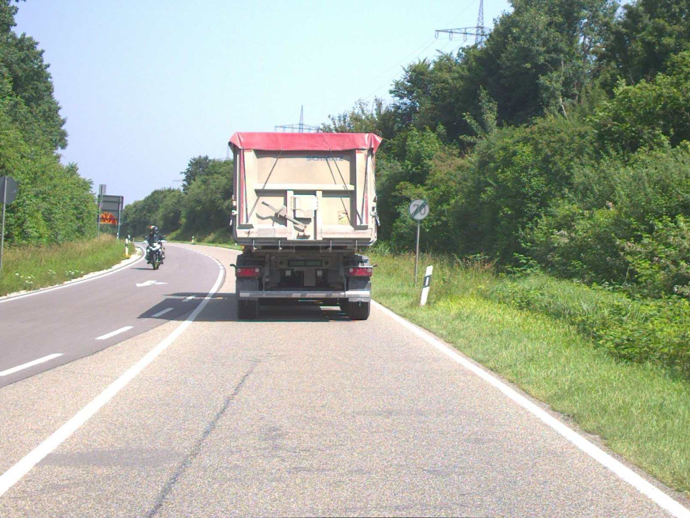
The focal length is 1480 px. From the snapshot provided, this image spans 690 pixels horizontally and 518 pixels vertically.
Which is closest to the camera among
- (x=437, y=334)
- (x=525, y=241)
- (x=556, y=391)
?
(x=556, y=391)

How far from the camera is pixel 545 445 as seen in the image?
1121 cm

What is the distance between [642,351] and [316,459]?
9.72 meters

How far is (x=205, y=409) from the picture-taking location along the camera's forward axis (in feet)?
43.4

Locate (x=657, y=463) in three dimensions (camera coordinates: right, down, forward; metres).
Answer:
(2.17, 1.41, 10.24)

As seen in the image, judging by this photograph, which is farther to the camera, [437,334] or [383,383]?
[437,334]

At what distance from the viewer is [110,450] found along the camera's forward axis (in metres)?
10.7

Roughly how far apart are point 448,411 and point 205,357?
6.23 metres

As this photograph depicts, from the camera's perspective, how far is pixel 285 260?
2605 centimetres

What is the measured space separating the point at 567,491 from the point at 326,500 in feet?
5.16

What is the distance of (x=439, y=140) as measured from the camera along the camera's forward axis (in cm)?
7955

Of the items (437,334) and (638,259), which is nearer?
(437,334)

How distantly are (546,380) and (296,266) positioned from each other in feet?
38.0

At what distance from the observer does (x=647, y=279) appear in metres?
30.1

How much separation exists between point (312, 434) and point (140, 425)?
1518 millimetres

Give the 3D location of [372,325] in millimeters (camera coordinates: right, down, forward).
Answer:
(498, 1169, 26357)

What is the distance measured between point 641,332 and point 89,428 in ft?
32.5

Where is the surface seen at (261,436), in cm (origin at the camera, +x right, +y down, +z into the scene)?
(-65, 138, 1157)

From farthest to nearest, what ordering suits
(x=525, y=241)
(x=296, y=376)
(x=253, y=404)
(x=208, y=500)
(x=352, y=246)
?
1. (x=525, y=241)
2. (x=352, y=246)
3. (x=296, y=376)
4. (x=253, y=404)
5. (x=208, y=500)

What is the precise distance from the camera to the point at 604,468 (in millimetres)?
10027

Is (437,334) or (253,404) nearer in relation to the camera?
(253,404)

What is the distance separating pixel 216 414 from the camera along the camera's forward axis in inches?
507

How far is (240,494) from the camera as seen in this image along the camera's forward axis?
8.94 metres
